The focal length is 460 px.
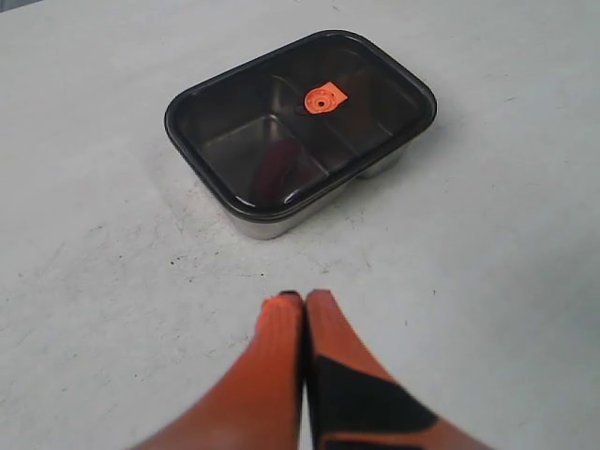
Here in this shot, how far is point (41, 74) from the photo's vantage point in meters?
0.479

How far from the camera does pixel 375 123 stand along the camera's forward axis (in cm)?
43.6

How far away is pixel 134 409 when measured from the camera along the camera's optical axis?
0.325m

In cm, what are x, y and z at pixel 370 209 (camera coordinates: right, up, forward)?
(6.7, -0.5, 42.8)

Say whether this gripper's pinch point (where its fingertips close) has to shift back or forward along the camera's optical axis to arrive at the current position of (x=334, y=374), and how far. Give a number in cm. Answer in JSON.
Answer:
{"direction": "back", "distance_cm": 4.1}

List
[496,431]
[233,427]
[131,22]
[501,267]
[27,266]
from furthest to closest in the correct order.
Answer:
[131,22], [501,267], [27,266], [496,431], [233,427]

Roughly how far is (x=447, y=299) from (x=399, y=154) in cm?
13.3

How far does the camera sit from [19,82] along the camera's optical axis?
47.0 cm

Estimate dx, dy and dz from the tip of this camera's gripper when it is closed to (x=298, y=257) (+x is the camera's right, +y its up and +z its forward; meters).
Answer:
(-0.002, -0.014, 0.276)

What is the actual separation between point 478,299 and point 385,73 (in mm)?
223

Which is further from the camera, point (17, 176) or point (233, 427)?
point (17, 176)

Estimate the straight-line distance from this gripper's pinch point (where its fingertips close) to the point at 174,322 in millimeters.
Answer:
264

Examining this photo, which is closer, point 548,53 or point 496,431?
point 496,431

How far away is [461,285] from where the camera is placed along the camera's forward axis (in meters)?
0.395

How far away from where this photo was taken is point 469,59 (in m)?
0.555

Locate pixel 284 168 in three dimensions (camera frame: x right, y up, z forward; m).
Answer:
(-0.013, 0.033, 0.423)

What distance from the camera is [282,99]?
1.500 ft

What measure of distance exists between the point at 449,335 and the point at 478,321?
0.029m

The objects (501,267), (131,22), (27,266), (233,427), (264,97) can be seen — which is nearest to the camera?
(233,427)

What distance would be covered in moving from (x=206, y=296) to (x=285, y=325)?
0.288 metres

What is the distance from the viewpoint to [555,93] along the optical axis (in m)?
0.535

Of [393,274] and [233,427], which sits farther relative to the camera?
[393,274]

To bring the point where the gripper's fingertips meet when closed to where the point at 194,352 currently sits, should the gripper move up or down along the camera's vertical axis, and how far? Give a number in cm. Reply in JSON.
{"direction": "down", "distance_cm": 8.0}

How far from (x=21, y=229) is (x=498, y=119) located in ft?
1.561

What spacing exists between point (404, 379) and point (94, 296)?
0.809ft

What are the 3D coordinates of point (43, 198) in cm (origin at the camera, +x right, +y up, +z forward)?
(-22.1, 0.5, 40.4)

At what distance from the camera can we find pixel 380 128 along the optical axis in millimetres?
434
